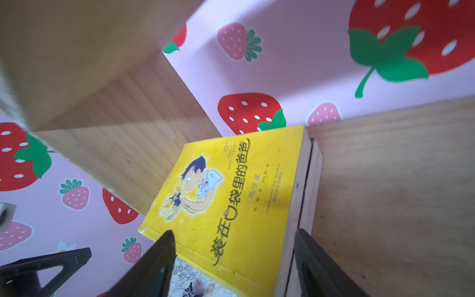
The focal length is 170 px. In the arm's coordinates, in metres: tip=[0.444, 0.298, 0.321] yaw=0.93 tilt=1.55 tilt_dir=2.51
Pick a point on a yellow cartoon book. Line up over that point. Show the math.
Yellow cartoon book: pixel (231, 200)
Spot straight below the gripper: (262, 273)
Offset right in the image ≈ -0.020 m
Offset up in the image ≈ 0.061 m
Image right, in the arm's axes = (cos(yaw), sin(yaw)) = (cos(0.93), sin(0.93)) = (0.598, 0.802)
Image up, in the arm's axes = (-sin(yaw), cos(yaw)) = (-0.802, 0.598)
Move = offset right * image right + offset up * image up = -0.020 * (0.598, 0.802) + 0.061 * (-0.802, 0.598) = (-0.061, 0.020) m
Goal = tip + move = (0.444, 0.298) + (-0.061, 0.020) = (0.383, 0.318) m
Length of the move = sqrt((-0.061)^2 + 0.020^2) = 0.064 m
Lined up before the move (within 0.02 m)? 0.064 >= 0.02, so no
